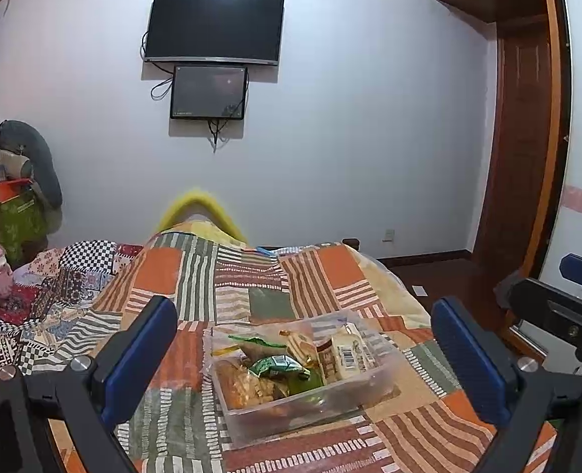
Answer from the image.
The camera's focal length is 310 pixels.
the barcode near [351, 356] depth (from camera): 39 cm.
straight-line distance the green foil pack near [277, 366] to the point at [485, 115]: 249 cm.
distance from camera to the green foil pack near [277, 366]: 35 cm.
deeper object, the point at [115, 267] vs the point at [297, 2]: The point at [297, 2].
